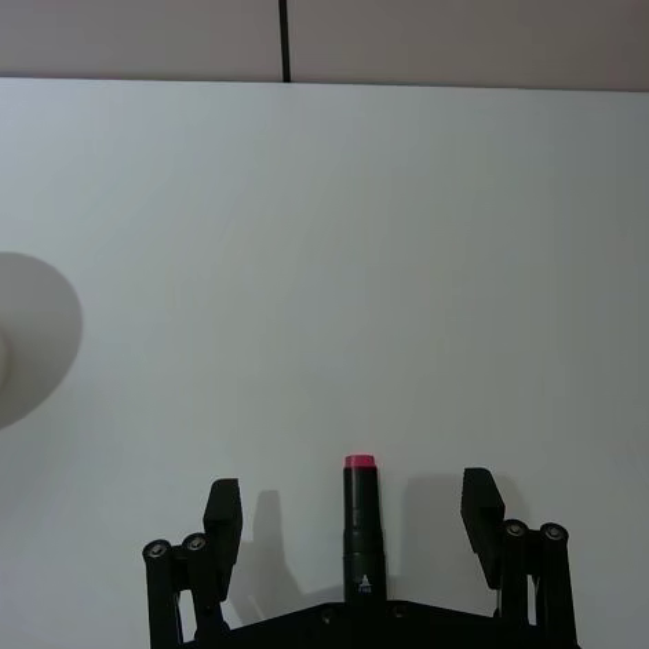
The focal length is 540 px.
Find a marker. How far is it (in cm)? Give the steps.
Location: (364, 543)
Endpoints: (345, 530), (381, 528)
Apparent size = sqrt((381 - 345)^2 + (530 - 528)^2) = 36 px
True size ≈ 1.4 cm
Distance from the camera = focal length * true size / apparent size = 540 * 1.4 / 36 = 21.0 cm
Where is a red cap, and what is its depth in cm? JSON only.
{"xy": [356, 460], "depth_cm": 21.9}
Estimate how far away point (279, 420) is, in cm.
23.9
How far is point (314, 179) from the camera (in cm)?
29.6
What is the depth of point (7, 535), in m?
0.215
